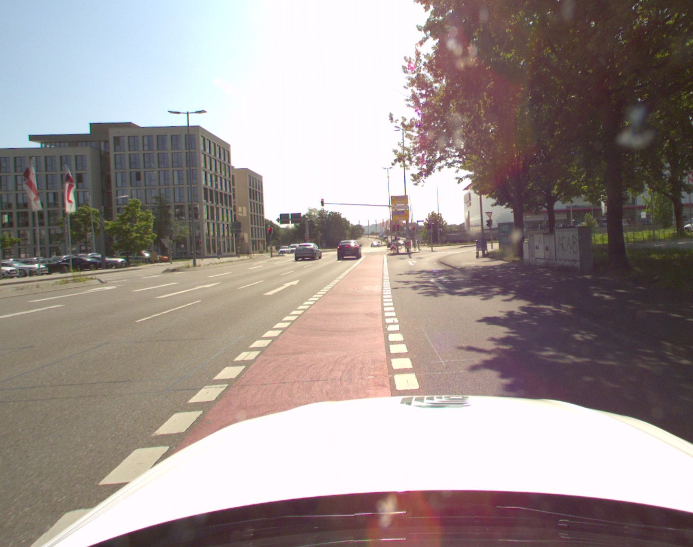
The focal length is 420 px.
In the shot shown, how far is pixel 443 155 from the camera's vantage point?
24642 mm

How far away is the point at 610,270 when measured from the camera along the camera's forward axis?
11.9m

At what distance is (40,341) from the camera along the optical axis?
319 inches

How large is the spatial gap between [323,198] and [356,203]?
12.0ft

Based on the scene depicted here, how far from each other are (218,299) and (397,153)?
16455 millimetres

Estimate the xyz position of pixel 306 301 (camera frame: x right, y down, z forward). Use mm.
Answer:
(-919, 684, 11353)

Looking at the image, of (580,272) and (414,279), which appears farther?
(414,279)

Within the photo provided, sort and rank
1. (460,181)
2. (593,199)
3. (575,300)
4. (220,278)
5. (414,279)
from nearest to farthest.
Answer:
1. (575,300)
2. (414,279)
3. (220,278)
4. (460,181)
5. (593,199)

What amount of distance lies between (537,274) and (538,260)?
3.59 meters

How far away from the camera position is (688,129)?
12299mm

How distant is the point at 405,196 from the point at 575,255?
3341cm

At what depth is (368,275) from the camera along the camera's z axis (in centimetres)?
1904

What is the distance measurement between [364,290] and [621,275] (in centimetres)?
784

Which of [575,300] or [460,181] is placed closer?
[575,300]

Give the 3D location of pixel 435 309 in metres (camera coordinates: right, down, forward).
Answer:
(1.96, 0.78, 8.95)

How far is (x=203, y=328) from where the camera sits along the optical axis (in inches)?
326

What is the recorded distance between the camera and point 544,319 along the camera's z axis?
23.5ft

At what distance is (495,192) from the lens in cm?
2430

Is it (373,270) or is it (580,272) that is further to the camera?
(373,270)

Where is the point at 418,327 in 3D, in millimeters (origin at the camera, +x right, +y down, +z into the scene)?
(1276, 914, 7167)

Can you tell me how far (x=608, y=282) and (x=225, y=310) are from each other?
9892 mm

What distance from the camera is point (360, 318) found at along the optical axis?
8.36 meters

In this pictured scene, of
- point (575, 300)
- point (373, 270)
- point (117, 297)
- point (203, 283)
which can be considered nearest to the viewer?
point (575, 300)
